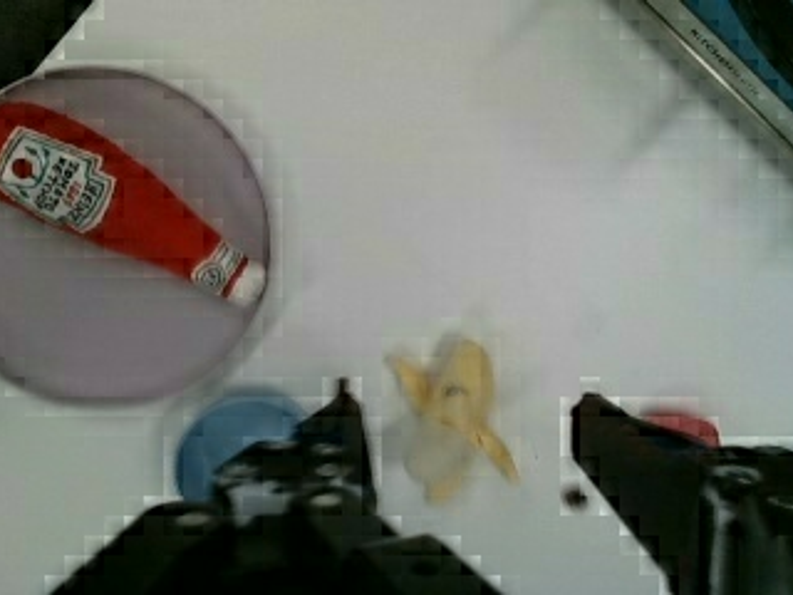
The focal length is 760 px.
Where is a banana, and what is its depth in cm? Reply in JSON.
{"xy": [442, 427], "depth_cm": 56.9}
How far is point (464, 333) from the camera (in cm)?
57.3
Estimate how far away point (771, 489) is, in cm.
11.8
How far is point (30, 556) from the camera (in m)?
0.550
